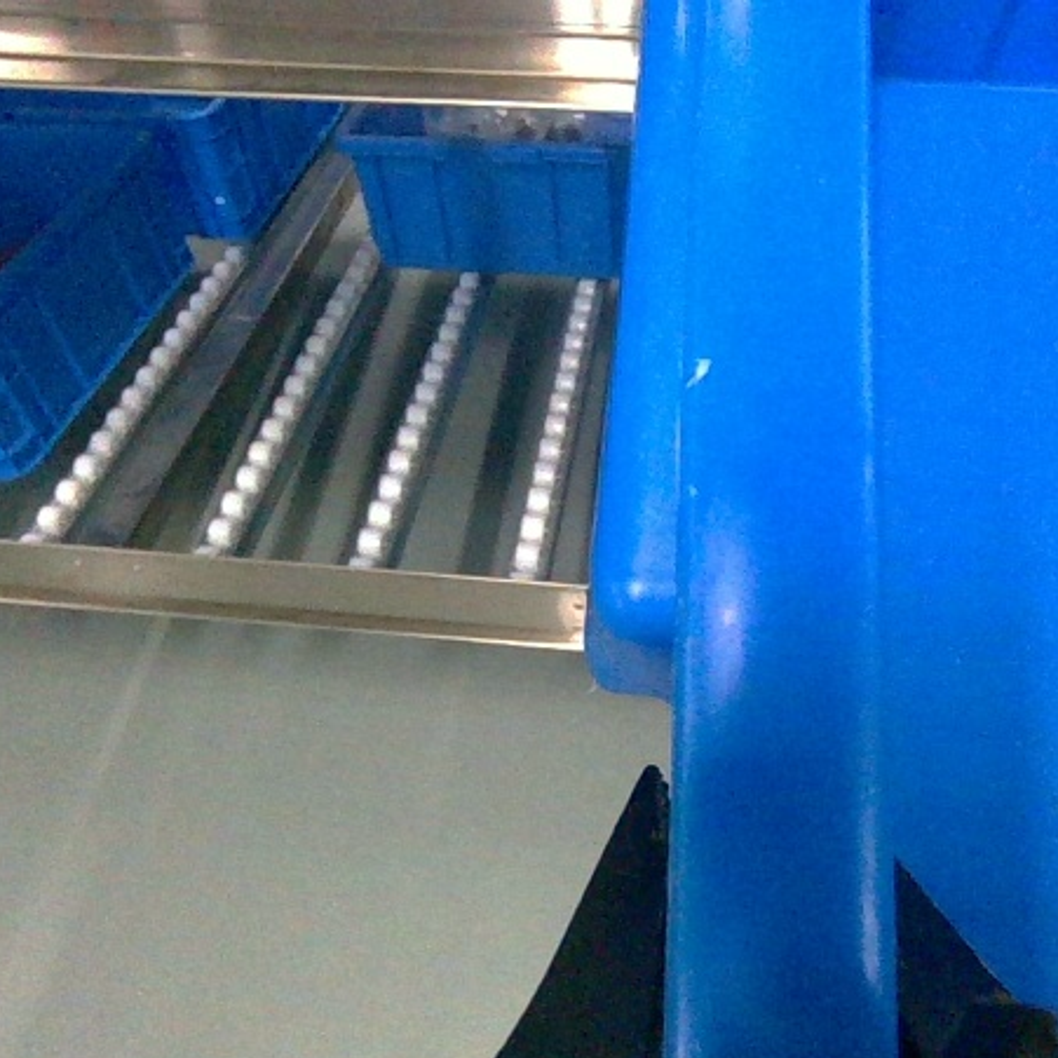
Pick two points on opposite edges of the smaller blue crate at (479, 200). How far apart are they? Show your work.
Actual size ~ 16.1 cm
Edge pixels: (475, 269), (484, 140)
Size in the image = sqrt((484 - 475)**2 + (269 - 140)**2) = 129 px
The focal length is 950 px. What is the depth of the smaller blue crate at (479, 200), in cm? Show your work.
Depth = focal length * actual size / size in the image = 950 * 16.1 / 129 = 118.6 cm
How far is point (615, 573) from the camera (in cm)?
7.5
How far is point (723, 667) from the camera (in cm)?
7.0
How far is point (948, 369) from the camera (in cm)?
24.6
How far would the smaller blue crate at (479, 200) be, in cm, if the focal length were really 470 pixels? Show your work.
Depth = focal length * actual size / size in the image = 470 * 16.1 / 129 = 58.7 cm
